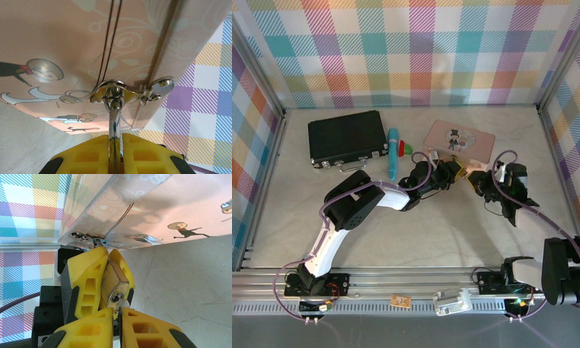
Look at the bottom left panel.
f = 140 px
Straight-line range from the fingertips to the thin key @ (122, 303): 0.017m.
